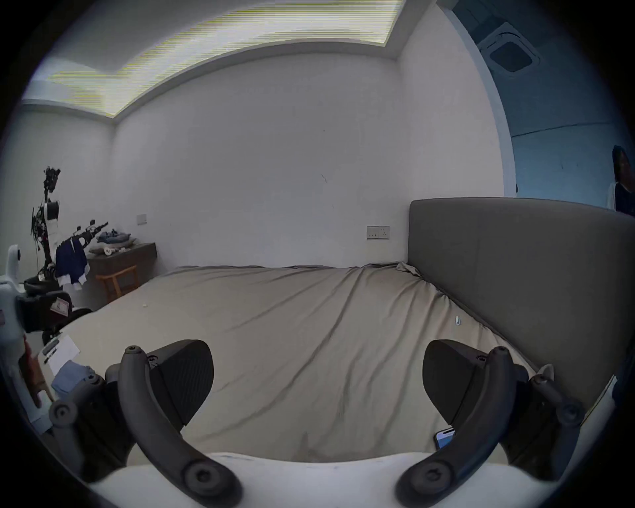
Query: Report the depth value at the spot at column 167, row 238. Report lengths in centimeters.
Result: ~137.7 centimeters
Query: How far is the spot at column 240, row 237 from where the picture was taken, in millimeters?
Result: ~1378 millimeters
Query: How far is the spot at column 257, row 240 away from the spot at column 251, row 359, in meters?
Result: ~1.018 meters
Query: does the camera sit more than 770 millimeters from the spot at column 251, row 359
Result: No
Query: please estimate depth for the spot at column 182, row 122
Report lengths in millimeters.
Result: ~1117 millimeters
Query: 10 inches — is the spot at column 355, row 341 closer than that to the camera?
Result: No
